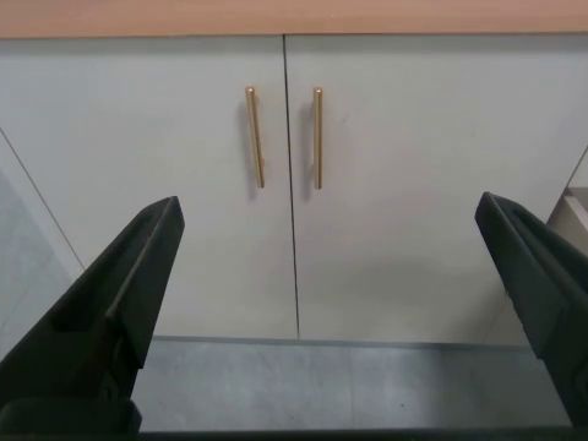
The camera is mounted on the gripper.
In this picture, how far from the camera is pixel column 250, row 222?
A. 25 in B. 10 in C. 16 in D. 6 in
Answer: A
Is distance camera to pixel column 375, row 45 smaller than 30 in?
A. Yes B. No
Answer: A
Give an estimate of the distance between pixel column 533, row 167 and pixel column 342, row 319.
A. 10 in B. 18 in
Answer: B
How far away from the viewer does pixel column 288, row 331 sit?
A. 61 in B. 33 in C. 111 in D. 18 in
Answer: B
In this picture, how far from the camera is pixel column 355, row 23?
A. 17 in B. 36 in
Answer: A
